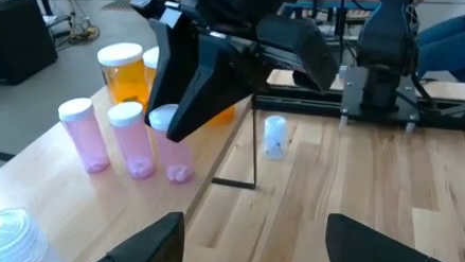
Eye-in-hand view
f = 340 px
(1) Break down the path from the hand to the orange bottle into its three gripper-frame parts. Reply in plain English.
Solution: Should be 119mm left, 25mm up and 263mm forward.
